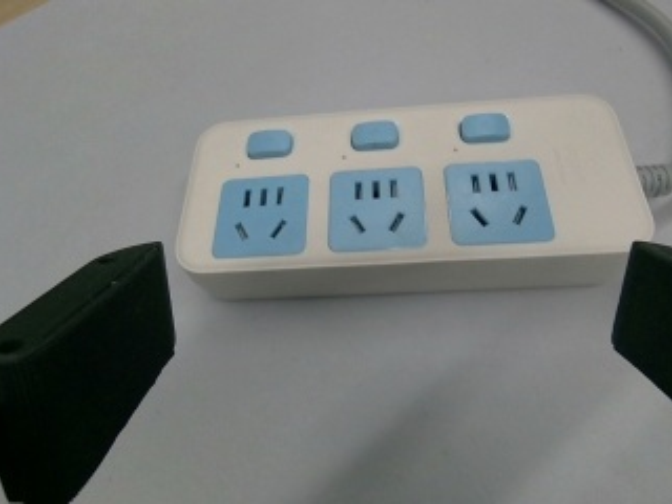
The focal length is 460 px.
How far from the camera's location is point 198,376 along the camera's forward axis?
6.87 inches

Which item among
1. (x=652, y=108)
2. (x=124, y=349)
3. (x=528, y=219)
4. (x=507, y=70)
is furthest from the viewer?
(x=507, y=70)

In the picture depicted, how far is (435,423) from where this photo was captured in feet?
0.51

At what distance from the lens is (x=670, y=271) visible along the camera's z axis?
77 millimetres

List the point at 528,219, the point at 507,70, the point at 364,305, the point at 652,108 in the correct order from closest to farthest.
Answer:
the point at 528,219, the point at 364,305, the point at 652,108, the point at 507,70

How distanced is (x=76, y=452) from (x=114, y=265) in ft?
0.10

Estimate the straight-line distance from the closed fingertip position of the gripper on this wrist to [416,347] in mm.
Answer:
66

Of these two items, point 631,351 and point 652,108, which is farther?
point 652,108

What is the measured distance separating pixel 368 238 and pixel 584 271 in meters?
0.08

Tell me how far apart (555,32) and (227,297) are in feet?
0.68

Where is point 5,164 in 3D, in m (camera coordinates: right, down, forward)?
(-0.170, -0.045, 0.243)

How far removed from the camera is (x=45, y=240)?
21.6 centimetres

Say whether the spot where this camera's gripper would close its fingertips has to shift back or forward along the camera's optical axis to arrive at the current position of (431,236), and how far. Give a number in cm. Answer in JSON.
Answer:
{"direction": "forward", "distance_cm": 4.2}

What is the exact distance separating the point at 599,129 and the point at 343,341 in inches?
4.85

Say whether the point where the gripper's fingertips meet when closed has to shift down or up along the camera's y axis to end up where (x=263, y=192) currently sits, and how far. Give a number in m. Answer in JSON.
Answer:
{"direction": "up", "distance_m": 0.025}

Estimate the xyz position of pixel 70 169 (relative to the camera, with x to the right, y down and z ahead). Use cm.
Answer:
(-13.3, -4.2, 23.4)

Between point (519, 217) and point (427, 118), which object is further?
point (427, 118)

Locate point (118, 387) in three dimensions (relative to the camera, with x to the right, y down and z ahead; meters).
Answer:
(-0.036, 0.022, 0.076)

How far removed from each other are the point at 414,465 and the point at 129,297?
112 mm

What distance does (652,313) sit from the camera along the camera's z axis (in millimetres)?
82

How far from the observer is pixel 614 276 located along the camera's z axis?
156 millimetres

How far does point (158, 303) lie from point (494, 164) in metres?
0.12

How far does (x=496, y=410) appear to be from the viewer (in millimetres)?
153

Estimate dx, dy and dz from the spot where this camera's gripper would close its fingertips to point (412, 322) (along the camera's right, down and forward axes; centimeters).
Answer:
(1.3, 2.5, 6.0)

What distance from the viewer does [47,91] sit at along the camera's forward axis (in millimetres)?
265

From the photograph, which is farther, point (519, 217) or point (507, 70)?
point (507, 70)

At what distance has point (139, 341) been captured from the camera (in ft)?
0.27
